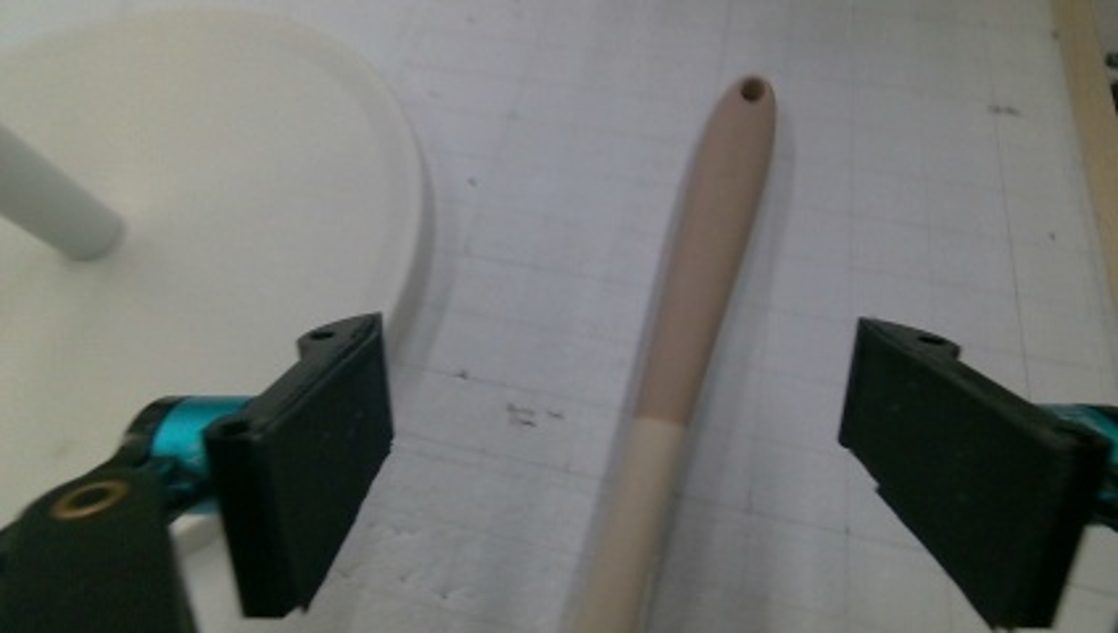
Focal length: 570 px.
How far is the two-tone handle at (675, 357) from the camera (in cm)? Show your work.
Physical span: about 1.8 cm
Edge pixels: (644, 349), (708, 366)
Span in pixels = sqrt((708 - 644)^2 + (366 - 349)^2) = 66 px
Depth = focal length * physical span / span in pixels = 570 * 1.8 / 66 = 15.5 cm
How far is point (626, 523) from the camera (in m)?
0.139
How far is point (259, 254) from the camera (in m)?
0.171
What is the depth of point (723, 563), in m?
0.139
